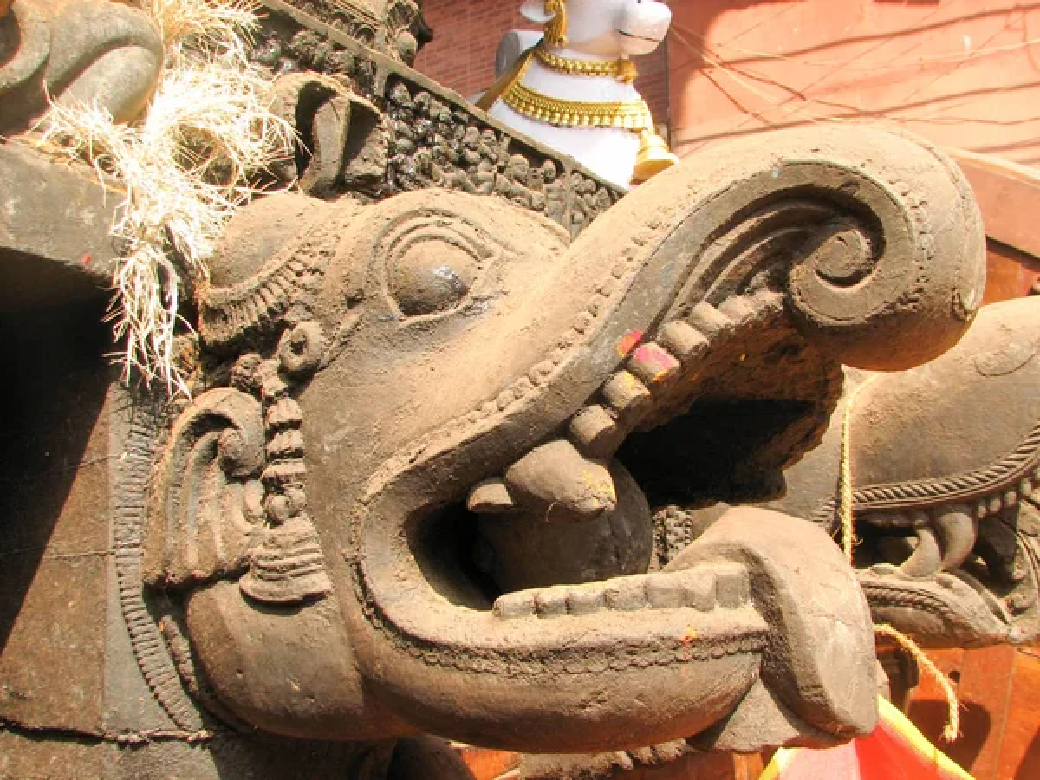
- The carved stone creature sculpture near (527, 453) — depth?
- I'd say 1.30 m.
